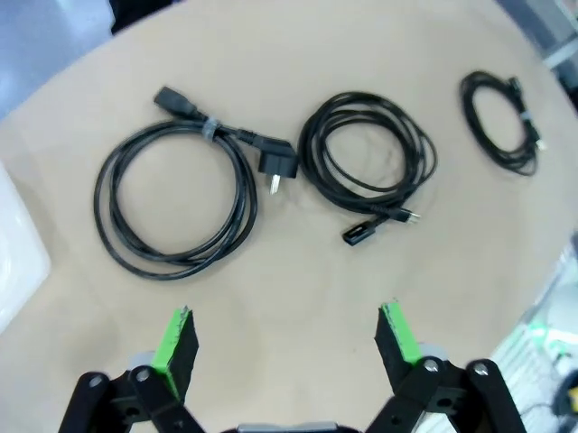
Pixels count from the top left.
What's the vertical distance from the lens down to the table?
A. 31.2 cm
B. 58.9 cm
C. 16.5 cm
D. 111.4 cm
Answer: A
